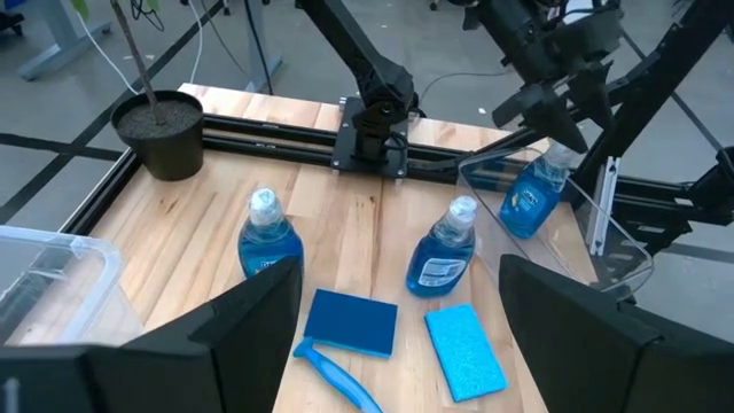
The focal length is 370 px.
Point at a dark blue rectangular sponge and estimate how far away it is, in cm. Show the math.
Position in the image: (350, 322)
Edge pixels: (309, 313), (393, 332)
Apparent size = sqrt((393 - 309)^2 + (332 - 313)^2) = 86 px
Real size: about 10.3 cm
Depth = focal length * real size / apparent size = 370 * 10.3 / 86 = 44.3 cm
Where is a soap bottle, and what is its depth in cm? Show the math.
Position in the image: (533, 194)
Edge pixels: (517, 176), (558, 202)
Apparent size = sqrt((558 - 517)^2 + (202 - 176)^2) = 49 px
Real size: about 6.5 cm
Depth = focal length * real size / apparent size = 370 * 6.5 / 49 = 49.1 cm
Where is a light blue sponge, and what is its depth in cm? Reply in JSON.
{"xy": [470, 365], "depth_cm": 42.2}
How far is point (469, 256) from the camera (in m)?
0.431
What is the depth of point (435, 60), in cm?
284.2
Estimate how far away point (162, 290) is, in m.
0.456
